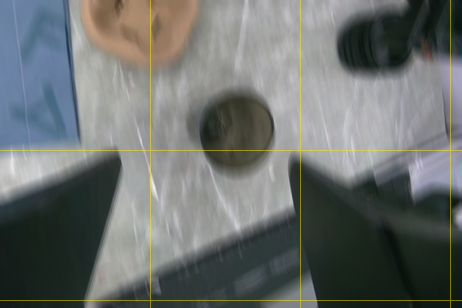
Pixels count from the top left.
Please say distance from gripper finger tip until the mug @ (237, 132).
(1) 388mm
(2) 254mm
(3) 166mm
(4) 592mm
(2) 254mm
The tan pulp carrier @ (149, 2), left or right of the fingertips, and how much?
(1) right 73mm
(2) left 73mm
(2) left 73mm
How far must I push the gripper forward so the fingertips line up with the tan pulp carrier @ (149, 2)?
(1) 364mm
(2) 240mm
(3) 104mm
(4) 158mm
(2) 240mm
